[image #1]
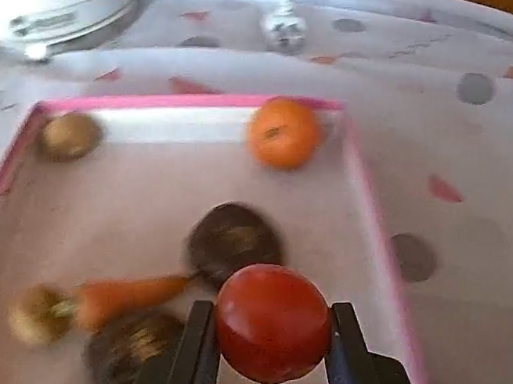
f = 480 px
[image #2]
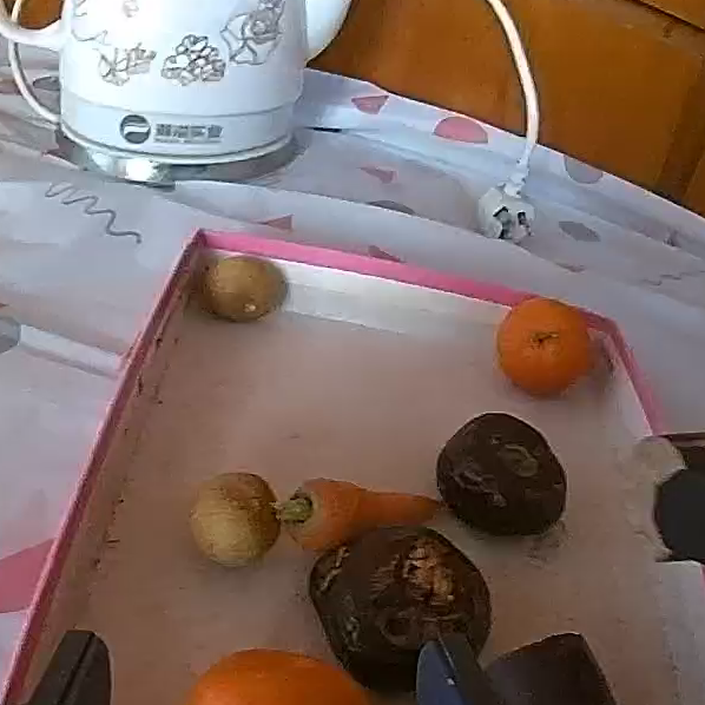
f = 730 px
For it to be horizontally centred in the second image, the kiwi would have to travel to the right.
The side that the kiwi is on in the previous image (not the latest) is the left.
